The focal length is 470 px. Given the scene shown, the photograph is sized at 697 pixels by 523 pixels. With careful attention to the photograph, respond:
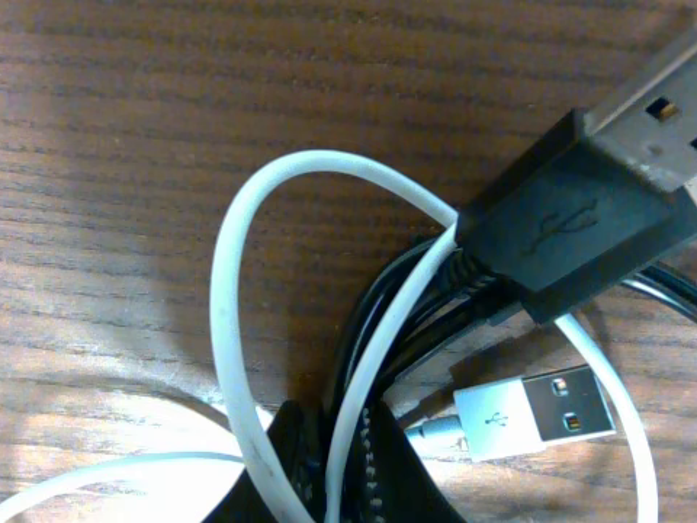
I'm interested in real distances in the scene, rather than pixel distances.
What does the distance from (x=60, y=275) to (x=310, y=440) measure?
0.055 m

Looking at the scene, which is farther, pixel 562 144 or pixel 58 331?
pixel 58 331

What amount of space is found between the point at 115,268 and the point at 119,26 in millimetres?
40

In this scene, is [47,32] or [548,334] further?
[548,334]

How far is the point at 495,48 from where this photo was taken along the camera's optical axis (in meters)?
0.073

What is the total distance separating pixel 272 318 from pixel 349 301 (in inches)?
0.59

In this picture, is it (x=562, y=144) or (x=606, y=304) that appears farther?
(x=606, y=304)

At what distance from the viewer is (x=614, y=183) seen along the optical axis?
0.201 feet

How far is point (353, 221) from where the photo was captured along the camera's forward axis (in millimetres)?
83

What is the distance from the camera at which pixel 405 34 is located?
0.072 metres

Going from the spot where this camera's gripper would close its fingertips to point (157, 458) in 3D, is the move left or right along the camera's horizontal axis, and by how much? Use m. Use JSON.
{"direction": "left", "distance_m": 0.038}

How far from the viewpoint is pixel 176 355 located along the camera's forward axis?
0.091 meters

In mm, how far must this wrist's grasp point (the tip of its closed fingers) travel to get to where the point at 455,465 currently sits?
30

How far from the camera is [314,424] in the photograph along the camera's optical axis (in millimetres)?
93

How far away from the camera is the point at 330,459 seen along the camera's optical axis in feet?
0.273

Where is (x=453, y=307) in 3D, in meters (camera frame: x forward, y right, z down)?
(0.088, 0.020, 0.009)

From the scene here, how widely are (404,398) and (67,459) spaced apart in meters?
0.074

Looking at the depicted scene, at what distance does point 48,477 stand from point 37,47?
8.8cm

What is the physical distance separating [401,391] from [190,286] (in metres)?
0.047

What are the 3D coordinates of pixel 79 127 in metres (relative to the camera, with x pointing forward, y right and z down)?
(0.075, -0.044, -0.022)

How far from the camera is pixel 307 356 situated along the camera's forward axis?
0.304ft

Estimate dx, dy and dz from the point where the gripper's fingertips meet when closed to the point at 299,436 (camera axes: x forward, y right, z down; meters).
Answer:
(-0.018, -0.005, -0.005)

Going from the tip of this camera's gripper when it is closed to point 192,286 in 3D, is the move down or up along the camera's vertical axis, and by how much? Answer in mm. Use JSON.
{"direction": "up", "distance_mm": 29}

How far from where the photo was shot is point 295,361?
0.305 ft

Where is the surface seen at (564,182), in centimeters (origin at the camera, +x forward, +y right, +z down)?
(6.2, 2.8, -1.0)
